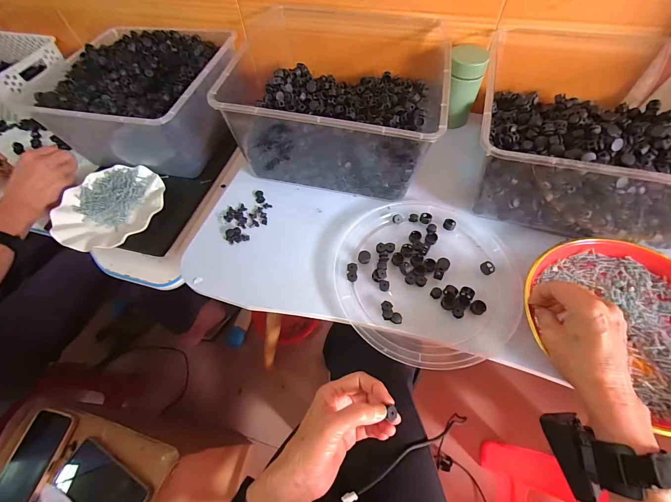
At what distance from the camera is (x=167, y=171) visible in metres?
0.59

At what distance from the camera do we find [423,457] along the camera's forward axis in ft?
1.29

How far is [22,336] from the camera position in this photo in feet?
1.91

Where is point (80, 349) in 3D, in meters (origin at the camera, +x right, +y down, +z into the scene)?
(-0.736, 0.285, 0.885)

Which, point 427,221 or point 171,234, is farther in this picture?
point 171,234

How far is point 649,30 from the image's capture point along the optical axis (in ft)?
1.42

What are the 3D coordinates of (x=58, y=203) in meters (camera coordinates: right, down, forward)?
(-0.499, -0.086, 0.551)

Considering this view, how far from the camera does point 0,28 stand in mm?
814

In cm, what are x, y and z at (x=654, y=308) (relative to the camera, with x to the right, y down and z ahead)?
(38.5, 6.9, 36.9)

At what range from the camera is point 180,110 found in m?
0.49

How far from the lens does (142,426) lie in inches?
34.78

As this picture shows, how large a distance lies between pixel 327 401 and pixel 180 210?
41.7 centimetres

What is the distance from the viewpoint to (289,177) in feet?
1.60

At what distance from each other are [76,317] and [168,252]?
1.401 feet

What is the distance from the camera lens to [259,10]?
54.1cm

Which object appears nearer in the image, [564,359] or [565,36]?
[564,359]

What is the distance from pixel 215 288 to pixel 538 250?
443 millimetres

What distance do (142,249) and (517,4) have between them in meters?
0.69

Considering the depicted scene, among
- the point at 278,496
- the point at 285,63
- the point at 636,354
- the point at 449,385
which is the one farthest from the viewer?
the point at 449,385

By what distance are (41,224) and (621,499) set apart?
2.836 ft

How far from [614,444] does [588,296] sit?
122 millimetres

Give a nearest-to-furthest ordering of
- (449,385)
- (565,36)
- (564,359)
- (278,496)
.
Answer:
(278,496)
(564,359)
(565,36)
(449,385)

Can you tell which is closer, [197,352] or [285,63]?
[285,63]
